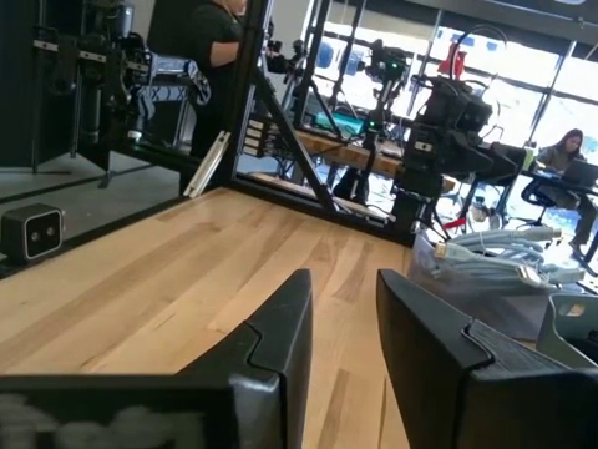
sensor-to-point (505, 152) distance	2 ft
depth to point (557, 55)	13 ft
straight-line distance point (560, 342) to point (18, 60)	11 ft
